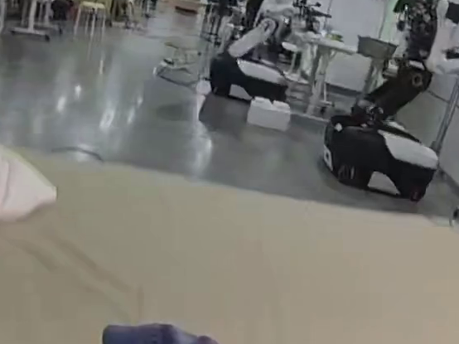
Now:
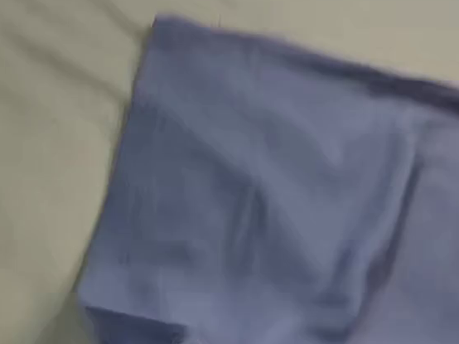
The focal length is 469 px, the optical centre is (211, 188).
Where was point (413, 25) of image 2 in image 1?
[340, 314]
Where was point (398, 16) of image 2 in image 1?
[324, 303]
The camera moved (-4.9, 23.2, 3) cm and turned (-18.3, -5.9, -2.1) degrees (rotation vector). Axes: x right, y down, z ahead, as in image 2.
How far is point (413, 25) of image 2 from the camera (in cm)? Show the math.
Same point in image 1: (340, 314)
Lens distortion: too large to triangulate
Estimated depth ≈ 65.7 cm
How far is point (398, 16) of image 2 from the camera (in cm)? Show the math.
Same point in image 1: (324, 303)
Lens distortion: too large to triangulate
Estimated depth ≈ 67.4 cm
